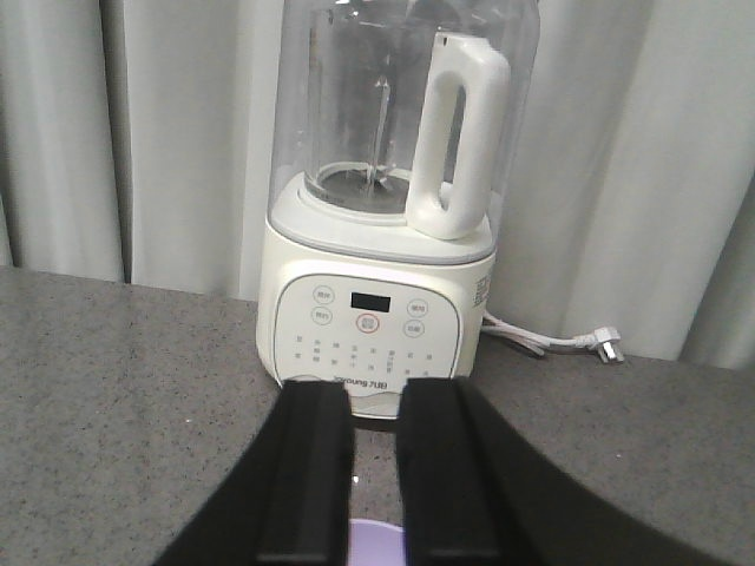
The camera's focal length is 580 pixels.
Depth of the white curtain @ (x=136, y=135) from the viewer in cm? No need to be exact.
59
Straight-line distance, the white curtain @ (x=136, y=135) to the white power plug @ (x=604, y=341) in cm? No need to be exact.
54
